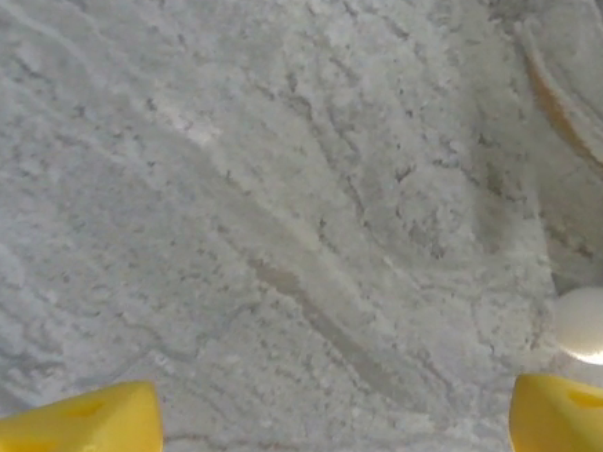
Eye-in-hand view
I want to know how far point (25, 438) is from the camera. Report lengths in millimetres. 74 mm.
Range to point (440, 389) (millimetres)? 107 mm.
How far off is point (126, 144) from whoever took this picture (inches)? 3.9 in.
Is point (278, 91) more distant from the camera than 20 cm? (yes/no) No.
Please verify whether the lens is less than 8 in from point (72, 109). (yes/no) Yes.
